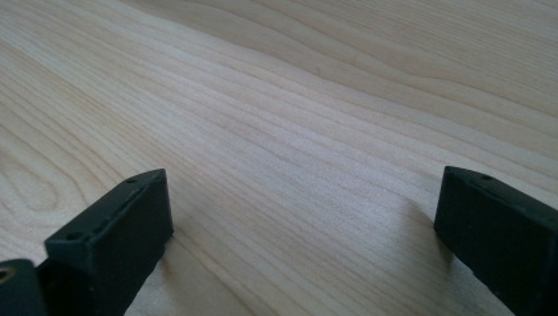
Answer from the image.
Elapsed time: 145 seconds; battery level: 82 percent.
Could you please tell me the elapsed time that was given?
The elapsed time given is 145 seconds.
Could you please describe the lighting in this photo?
Soft and fairly dim
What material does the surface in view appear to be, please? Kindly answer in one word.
Wood
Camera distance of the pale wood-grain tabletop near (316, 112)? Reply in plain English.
4.8 in.
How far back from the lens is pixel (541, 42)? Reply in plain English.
Roughly 5.5 in.
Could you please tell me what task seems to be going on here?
None evident; the gripper is empty
